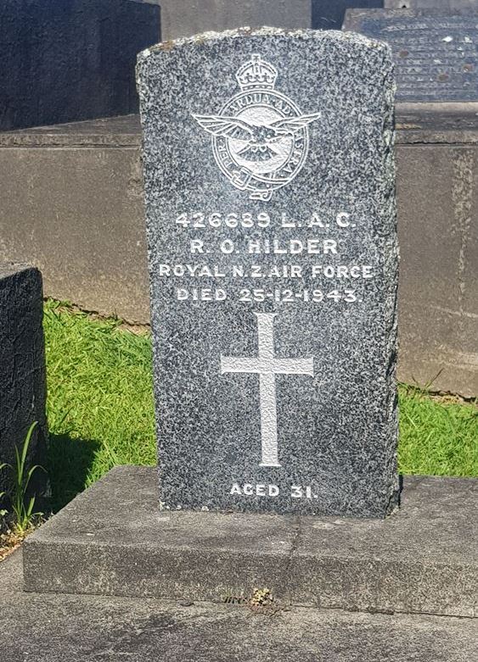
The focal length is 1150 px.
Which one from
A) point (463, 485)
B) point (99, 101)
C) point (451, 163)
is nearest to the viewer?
point (463, 485)

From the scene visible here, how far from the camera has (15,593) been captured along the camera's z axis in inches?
136

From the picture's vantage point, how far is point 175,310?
11.7ft

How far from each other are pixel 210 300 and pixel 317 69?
760 millimetres

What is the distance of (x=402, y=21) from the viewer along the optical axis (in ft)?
25.3

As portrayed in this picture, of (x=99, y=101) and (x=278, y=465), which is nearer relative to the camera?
(x=278, y=465)

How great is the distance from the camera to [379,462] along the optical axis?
352cm

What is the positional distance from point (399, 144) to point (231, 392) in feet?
7.65

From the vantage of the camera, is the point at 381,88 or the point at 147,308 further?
the point at 147,308

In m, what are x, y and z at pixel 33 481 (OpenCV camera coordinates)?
(-0.73, 0.54, 4.11)

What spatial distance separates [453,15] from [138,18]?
222cm

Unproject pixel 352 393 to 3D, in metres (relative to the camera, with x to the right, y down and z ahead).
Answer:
(0.34, 0.19, 3.49)

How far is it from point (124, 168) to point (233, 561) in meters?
3.19

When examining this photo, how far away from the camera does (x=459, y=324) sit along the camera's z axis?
5551 millimetres

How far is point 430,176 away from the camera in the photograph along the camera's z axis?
17.9 feet

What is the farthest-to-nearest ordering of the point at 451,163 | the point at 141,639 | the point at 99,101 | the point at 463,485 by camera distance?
the point at 99,101, the point at 451,163, the point at 463,485, the point at 141,639

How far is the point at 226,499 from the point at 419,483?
0.67 metres

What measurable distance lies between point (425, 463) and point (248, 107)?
201 cm

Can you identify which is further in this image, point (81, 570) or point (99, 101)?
point (99, 101)

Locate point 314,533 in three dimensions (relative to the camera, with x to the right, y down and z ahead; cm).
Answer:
(22, 60, 343)

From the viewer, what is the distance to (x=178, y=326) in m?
3.57

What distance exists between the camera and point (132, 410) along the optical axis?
5305 millimetres

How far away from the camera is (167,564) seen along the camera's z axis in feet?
11.0
